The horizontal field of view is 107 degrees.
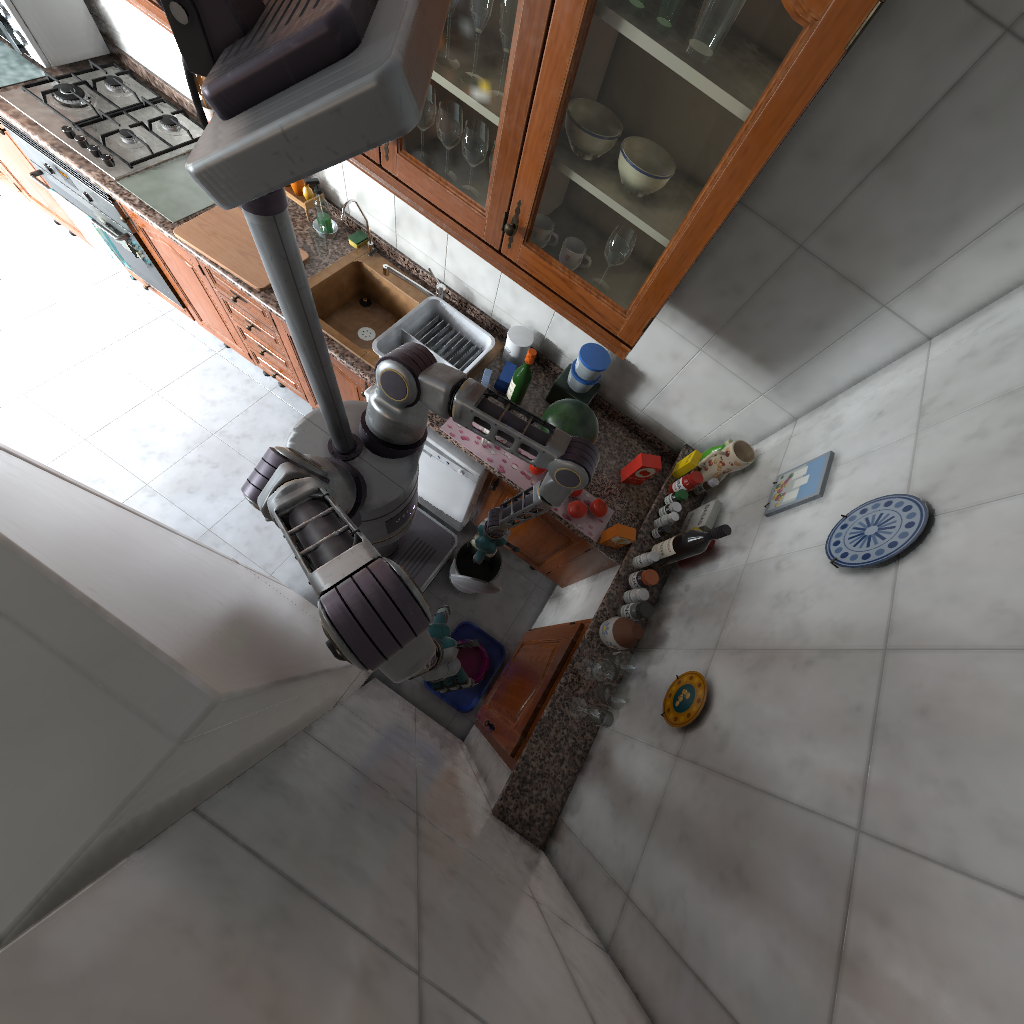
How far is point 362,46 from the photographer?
0.280 meters

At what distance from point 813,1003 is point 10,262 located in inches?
168.80

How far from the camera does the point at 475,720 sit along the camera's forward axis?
1.998 m

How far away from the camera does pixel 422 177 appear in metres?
1.030

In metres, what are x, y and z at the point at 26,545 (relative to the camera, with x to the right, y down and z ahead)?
(-0.421, 0.029, 0.325)

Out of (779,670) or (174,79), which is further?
(174,79)

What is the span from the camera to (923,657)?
1.802ft

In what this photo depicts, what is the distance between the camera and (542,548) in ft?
6.206

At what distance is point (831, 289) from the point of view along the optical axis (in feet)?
3.296

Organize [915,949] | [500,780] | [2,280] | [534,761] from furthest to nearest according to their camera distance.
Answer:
1. [2,280]
2. [500,780]
3. [534,761]
4. [915,949]

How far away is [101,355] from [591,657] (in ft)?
10.231

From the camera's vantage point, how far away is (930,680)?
52.5 cm

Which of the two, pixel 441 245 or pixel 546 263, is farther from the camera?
pixel 441 245

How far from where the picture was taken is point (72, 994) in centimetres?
18.8

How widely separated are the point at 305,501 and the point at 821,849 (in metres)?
0.919

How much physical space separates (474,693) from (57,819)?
1936mm

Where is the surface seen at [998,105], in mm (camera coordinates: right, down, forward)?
(892, -745, 688)

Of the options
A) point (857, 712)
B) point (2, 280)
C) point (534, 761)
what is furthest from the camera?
point (2, 280)

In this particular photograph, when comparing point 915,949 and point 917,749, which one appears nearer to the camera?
point 915,949

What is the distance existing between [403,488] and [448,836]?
0.771 m

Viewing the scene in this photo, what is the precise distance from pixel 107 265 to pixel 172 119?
1.275 meters

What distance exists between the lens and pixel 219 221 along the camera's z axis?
1.575m

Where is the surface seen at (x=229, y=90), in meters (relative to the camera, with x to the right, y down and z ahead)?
(-0.228, -0.341, 0.303)
